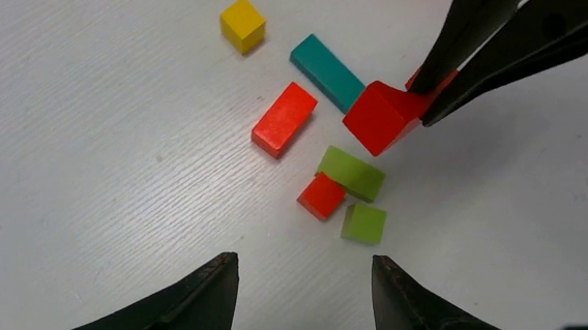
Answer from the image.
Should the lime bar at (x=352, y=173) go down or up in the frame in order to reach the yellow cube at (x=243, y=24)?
up
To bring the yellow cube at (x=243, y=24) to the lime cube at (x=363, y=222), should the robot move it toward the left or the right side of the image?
right
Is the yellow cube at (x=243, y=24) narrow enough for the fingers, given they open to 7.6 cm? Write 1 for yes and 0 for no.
1
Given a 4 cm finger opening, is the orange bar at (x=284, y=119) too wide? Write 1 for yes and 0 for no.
0
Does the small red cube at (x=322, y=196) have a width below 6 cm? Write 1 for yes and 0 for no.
1
